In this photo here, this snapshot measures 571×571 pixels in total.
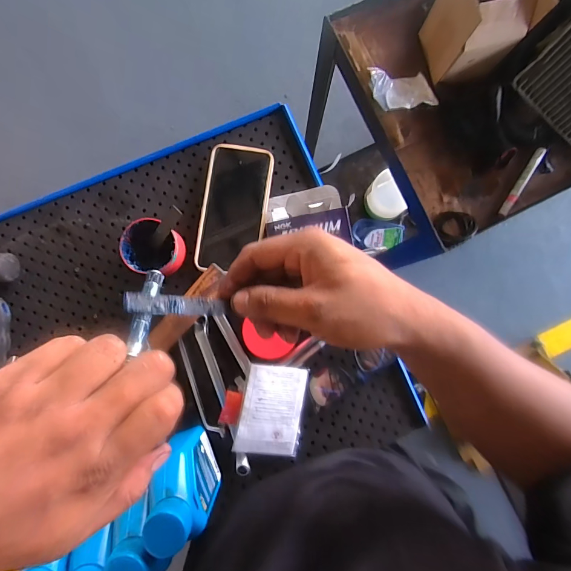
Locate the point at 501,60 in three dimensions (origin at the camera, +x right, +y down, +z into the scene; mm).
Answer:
(373, -388, 601)

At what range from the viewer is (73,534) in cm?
17.2

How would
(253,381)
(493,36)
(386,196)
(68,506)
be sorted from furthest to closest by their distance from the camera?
(386,196) > (493,36) > (253,381) > (68,506)

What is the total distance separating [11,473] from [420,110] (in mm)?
737

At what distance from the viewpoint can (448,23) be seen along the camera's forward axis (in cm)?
56.8

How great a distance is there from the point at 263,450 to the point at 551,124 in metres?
0.70

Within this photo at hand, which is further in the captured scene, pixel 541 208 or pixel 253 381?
pixel 541 208

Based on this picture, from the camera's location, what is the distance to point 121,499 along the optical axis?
0.617 ft

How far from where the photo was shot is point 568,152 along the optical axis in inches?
24.92

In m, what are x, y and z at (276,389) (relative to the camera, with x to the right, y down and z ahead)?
(-0.011, 0.129, 0.432)

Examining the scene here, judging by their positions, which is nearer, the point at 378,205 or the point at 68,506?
the point at 68,506

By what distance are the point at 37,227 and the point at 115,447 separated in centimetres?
40.6

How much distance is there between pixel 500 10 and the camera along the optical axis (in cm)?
50.6

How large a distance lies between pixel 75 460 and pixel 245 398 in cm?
27.1

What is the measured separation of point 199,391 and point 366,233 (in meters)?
1.09

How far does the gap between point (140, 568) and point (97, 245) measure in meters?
0.35

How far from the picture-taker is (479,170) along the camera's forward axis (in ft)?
2.01

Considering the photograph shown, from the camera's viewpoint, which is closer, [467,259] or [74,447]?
[74,447]

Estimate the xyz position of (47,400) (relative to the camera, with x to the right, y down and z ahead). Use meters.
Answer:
(-0.114, 0.055, 0.167)

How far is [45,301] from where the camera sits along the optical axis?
0.45m

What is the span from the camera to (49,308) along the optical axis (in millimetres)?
449

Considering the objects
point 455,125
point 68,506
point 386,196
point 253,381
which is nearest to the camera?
point 68,506

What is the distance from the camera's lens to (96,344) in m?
0.18
